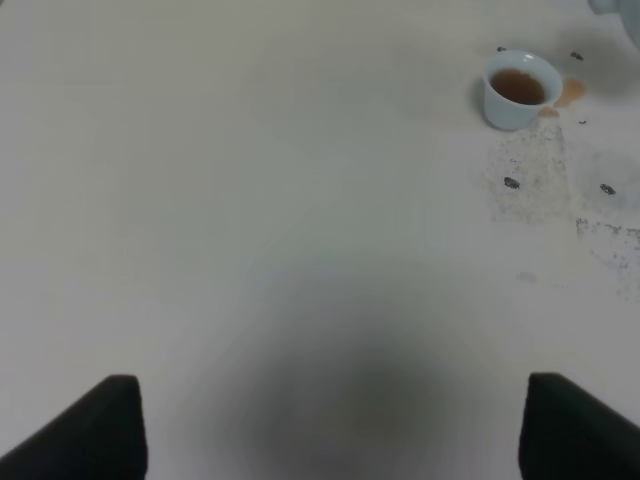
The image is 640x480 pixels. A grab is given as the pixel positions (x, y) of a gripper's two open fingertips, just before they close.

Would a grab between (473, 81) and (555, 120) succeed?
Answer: Yes

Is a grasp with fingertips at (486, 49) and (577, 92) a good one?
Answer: No

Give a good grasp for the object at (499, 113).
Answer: [[463, 83], [561, 122]]

